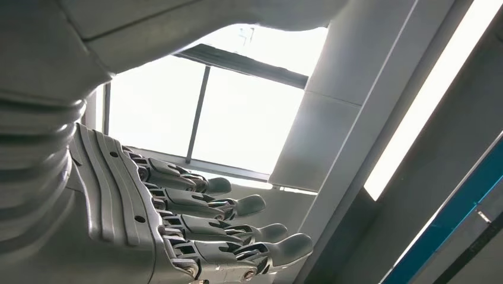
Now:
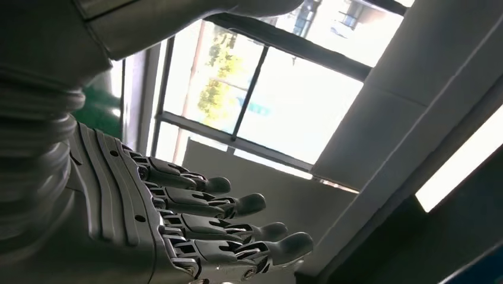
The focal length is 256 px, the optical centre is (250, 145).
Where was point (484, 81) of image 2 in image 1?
[401, 79]
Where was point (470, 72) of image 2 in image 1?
[389, 72]
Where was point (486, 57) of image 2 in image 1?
[398, 58]
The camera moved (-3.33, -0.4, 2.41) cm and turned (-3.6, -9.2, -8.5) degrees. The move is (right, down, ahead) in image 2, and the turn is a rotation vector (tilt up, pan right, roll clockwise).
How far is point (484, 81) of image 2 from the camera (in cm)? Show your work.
Same point in image 1: (401, 79)
Lens distortion: small
Without the rotation = (401, 79) rotated by (3.6, 9.2, 8.5) degrees = (477, 82)
Disparity in x = 477 − 484 = -7 px, too small to triangulate
Depth ≈ 183.1 cm
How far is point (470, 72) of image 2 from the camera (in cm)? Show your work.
Same point in image 1: (389, 72)
Lens distortion: small
Without the rotation = (389, 72) rotated by (3.6, 9.2, 8.5) degrees = (464, 72)
Disparity in x = 464 − 470 = -6 px, too small to triangulate
Depth ≈ 180.2 cm
